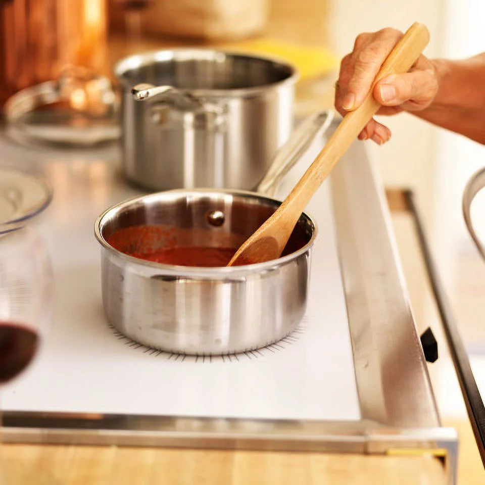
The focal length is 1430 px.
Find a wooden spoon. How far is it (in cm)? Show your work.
Position in the image: (327, 159)
Edges: (238, 264), (424, 26)
Size in the image = sqrt((424 - 238)^2 + (264 - 26)^2) = 302 px
True size ≈ 25.0 cm
Distance from the camera = focal length * true size / size in the image = 1430 * 25.0 / 302 = 118.4 cm
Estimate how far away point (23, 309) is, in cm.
95.2
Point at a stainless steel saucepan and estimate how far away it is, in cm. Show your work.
Position in the image: (207, 290)
Edges: (108, 319), (306, 215)
Size in the image = sqrt((306 - 108)^2 + (319 - 215)^2) = 224 px
True size ≈ 17.4 cm
Distance from the camera = focal length * true size / size in the image = 1430 * 17.4 / 224 = 111.1 cm
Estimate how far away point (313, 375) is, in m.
1.109
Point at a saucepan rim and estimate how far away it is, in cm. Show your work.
Position in the image: (199, 269)
Edges: (94, 229), (312, 244)
Size in the image = sqrt((312 - 94)^2 + (244 - 229)^2) = 219 px
True size ≈ 16.9 cm
Distance from the camera = focal length * true size / size in the image = 1430 * 16.9 / 219 = 110.4 cm
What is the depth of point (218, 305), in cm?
108.7
